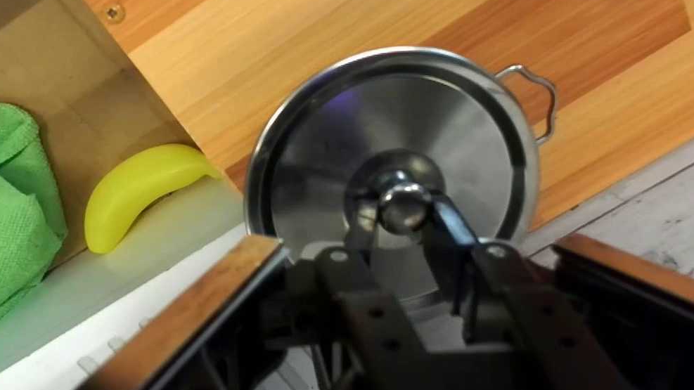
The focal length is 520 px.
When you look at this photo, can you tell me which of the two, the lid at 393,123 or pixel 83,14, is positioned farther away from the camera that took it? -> pixel 83,14
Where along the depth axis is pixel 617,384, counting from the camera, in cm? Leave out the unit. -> 7.9
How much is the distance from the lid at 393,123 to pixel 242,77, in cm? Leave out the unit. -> 7.1
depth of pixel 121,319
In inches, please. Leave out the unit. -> 9.7
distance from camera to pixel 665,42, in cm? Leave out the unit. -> 22.4
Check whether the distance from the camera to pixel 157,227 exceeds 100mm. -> yes
